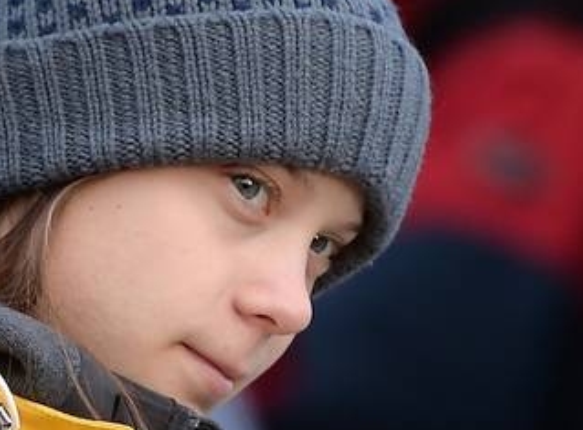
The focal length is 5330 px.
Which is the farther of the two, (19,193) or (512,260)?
(512,260)

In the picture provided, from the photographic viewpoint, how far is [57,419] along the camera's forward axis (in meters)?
4.51

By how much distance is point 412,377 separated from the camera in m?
9.20

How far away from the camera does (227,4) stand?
4748 millimetres

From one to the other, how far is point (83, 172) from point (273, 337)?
230 millimetres

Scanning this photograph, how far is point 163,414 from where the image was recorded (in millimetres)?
4673

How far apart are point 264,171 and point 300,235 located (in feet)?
0.22

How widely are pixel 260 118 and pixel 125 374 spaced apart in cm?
26

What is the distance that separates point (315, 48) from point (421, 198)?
4.70 meters

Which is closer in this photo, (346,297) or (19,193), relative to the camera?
(19,193)

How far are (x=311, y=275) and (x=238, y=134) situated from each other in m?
0.34

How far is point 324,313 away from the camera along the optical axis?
30.4 feet

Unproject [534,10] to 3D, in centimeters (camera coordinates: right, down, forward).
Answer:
(44, -37, 968)

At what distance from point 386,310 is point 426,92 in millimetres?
4217

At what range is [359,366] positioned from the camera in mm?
9209

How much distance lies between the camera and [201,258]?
4.65m

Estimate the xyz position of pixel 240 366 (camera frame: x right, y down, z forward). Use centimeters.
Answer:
(-5, 13, 473)

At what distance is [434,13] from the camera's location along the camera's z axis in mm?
9860

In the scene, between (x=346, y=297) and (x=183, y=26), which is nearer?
(x=183, y=26)

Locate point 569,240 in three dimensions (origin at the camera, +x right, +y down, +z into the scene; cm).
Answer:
(48, 4, 932)

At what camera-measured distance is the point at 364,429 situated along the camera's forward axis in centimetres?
917
